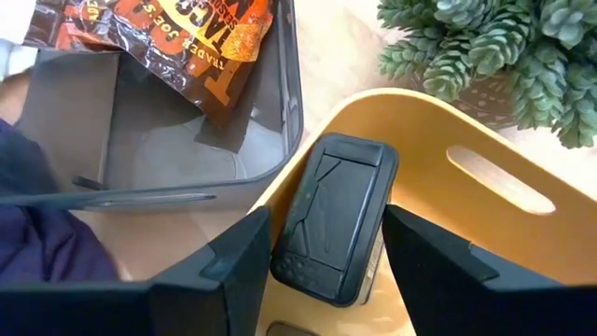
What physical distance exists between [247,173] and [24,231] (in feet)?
0.38

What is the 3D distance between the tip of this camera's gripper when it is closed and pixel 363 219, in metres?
0.01

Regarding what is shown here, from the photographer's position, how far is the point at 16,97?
218mm

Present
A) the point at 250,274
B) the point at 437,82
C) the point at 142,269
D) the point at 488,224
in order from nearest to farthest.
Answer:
the point at 250,274, the point at 437,82, the point at 488,224, the point at 142,269

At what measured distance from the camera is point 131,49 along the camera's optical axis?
0.492ft

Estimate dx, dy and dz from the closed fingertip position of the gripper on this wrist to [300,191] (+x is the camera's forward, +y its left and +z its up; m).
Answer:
(0.001, 0.010, 0.010)

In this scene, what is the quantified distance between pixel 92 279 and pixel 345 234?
0.15m

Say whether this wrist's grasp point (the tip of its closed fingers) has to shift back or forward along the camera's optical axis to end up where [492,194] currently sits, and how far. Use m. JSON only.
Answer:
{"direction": "forward", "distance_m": 0.032}

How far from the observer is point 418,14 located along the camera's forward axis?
0.14m

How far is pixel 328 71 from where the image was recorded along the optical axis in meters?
0.22

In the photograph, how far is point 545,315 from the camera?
44mm

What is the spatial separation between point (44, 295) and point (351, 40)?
0.784 ft

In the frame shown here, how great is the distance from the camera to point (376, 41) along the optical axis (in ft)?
0.76

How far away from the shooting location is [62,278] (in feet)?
0.52

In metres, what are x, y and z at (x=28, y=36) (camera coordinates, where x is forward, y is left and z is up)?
(0.158, 0.142, 0.069)

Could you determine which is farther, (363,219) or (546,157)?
(546,157)

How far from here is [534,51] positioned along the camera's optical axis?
4.80 inches

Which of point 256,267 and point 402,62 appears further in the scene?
point 402,62

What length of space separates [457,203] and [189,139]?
17.0 cm

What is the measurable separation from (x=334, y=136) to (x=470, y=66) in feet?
0.22

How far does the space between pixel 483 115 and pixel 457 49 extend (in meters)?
0.06

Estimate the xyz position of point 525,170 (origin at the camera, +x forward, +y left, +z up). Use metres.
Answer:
(0.121, -0.092, -0.001)

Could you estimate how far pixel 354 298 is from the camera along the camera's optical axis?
0.321 ft

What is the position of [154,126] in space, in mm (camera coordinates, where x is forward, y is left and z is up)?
(210, 101, 29)

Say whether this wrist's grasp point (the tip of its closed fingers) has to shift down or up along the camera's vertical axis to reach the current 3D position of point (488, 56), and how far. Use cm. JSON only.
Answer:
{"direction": "up", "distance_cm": 6.3}

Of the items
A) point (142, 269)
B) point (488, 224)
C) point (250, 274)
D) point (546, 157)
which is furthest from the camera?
point (546, 157)

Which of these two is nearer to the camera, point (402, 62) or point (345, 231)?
point (345, 231)
